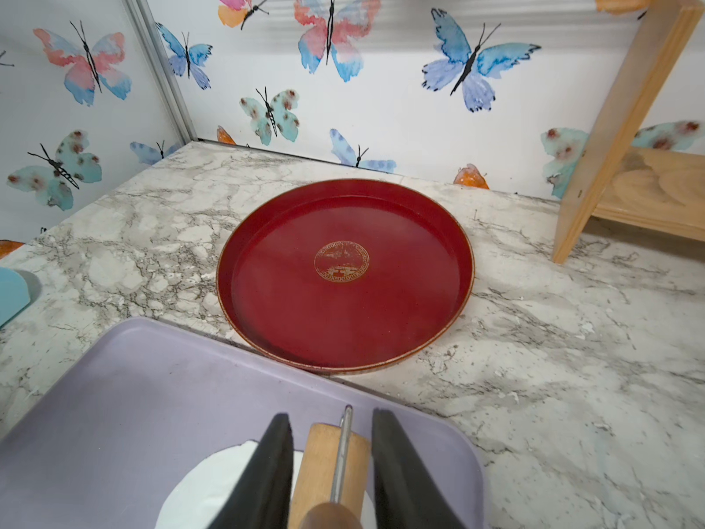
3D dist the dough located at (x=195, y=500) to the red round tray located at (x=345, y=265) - 25.3 centimetres
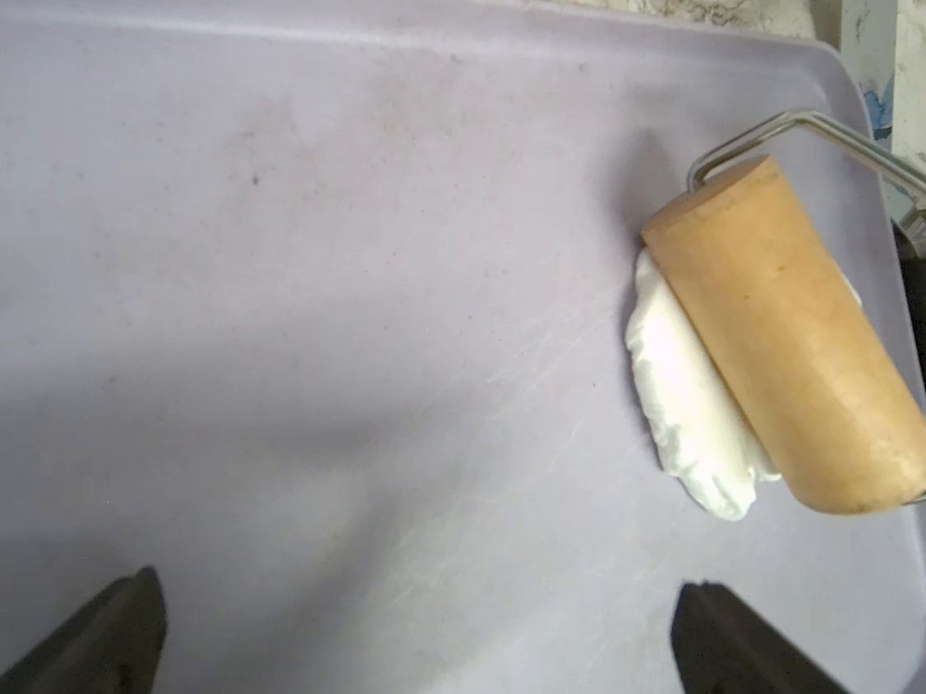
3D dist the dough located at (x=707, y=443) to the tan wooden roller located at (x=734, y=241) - 6.1 centimetres
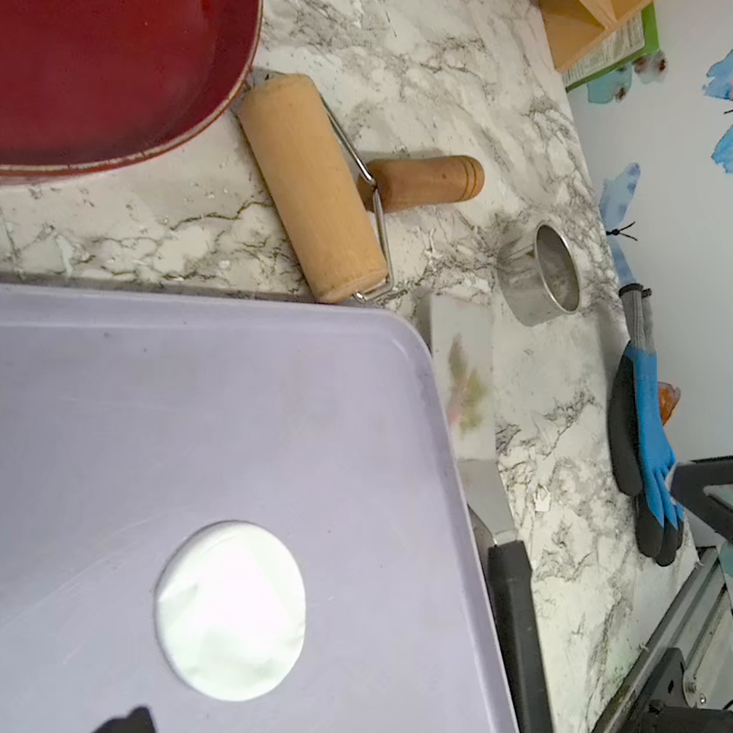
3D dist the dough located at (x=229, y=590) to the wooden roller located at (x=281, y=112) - 20.0 centimetres
